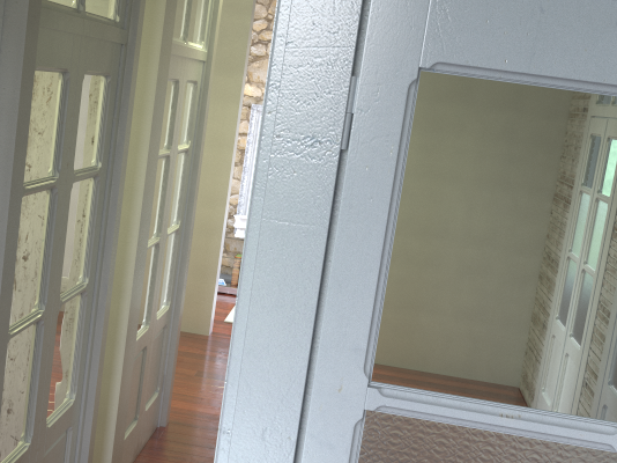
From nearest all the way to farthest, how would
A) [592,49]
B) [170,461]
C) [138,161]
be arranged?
[592,49] < [138,161] < [170,461]

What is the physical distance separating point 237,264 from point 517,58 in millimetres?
8479

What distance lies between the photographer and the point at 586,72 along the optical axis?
1380mm

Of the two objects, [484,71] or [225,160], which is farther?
[225,160]

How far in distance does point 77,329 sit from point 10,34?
4.85ft

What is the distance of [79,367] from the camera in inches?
151

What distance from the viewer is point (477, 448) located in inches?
57.9

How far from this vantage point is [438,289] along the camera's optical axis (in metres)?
1.45

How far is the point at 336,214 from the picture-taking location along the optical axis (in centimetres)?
145

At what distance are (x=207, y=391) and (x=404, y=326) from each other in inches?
208

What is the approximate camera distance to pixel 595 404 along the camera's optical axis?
4.76 feet

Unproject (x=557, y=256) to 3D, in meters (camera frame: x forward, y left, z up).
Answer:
(1.43, -0.34, -0.03)

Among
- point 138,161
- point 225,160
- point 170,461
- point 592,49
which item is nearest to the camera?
point 592,49

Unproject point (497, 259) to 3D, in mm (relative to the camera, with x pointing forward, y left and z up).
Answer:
(1435, -260, -39)

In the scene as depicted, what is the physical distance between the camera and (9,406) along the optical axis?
4.52m

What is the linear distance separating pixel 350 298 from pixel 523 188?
0.28 m

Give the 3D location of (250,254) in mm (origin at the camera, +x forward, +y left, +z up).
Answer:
(1444, 83, -32)

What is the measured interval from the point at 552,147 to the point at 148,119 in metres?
3.06

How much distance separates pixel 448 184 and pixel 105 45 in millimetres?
2375

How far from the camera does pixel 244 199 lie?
985 cm

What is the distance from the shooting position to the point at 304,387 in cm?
145

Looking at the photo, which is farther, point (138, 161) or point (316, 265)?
point (138, 161)
